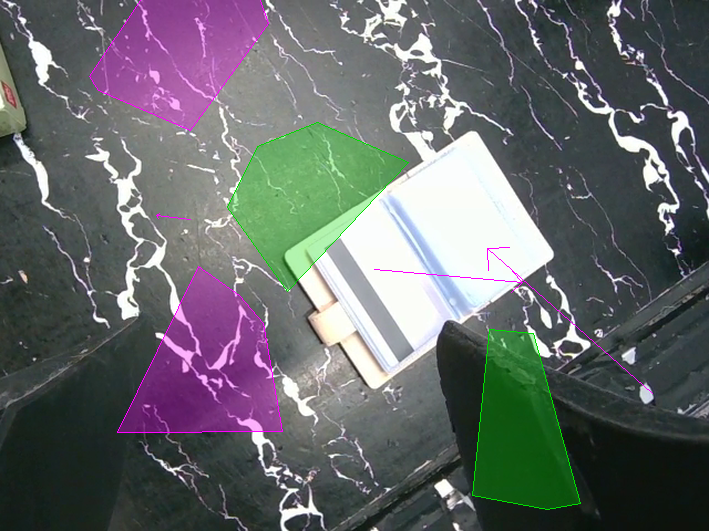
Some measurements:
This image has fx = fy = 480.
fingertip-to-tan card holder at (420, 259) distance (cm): 18.0
